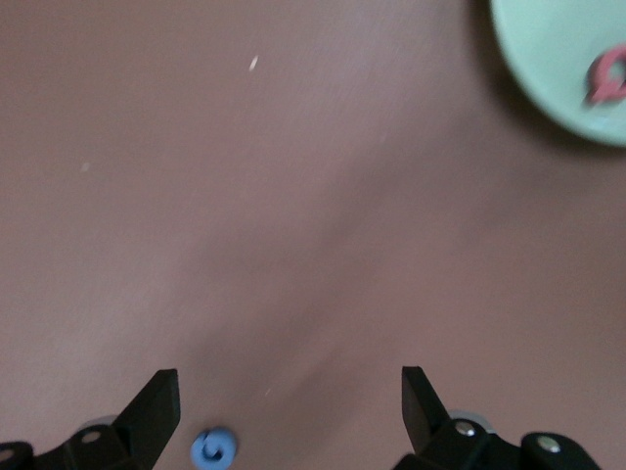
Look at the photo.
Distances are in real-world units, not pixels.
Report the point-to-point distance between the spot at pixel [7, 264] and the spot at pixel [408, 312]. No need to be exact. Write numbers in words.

twenty-nine centimetres

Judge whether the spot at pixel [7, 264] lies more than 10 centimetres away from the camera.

yes

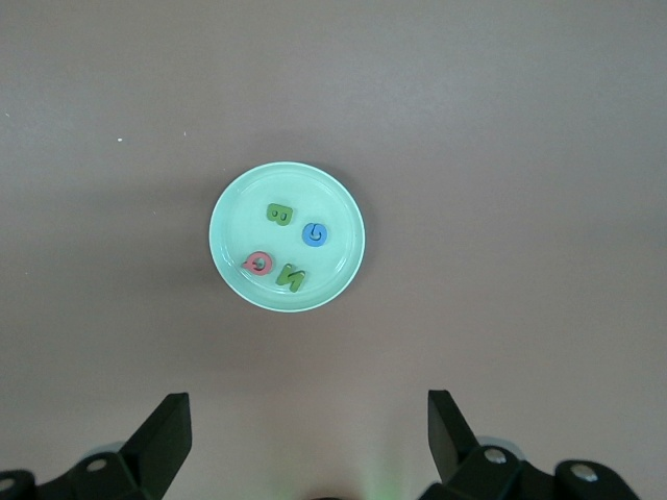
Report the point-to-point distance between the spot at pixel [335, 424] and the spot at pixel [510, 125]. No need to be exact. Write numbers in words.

fifty centimetres

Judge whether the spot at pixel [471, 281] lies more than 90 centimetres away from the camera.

no

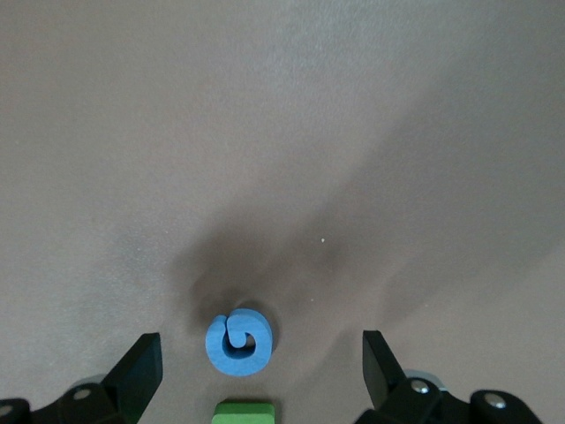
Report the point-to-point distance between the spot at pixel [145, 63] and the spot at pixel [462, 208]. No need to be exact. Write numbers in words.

sixteen centimetres

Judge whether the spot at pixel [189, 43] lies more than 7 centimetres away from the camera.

yes

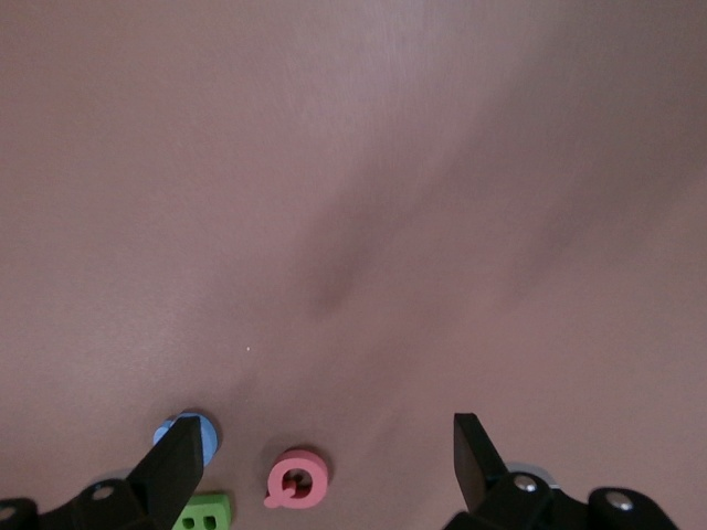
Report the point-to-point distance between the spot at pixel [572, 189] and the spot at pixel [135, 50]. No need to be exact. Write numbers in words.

twenty-two centimetres

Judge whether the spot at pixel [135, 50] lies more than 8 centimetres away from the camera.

yes

